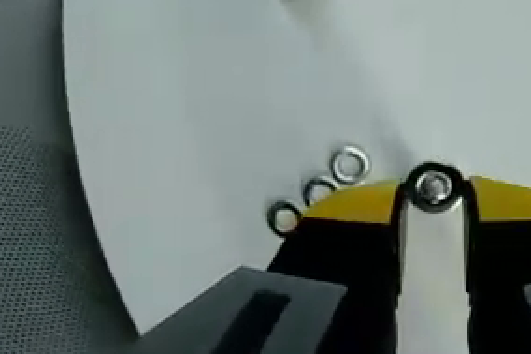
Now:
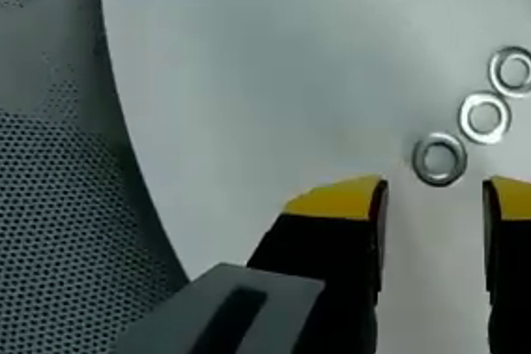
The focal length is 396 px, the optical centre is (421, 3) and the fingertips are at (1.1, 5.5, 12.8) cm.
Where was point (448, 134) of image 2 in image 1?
[296, 201]
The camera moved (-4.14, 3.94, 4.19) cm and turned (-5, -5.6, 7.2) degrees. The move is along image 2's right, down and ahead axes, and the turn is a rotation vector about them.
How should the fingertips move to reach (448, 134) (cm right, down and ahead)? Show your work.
In image 1: (296, 201)
Lens distortion: too large to triangulate
Depth by eye ≈ 13.6 cm
Right of the camera ≈ 1.0 cm
Down from the camera ≈ 4.7 cm
Offset = (right, down, depth) - fingertips = (1.0, 4.7, 13.6) - (1.1, 5.5, 12.8) = (-0.1, -0.8, 0.8) cm
Would closing now pinch that exact spot? maybe
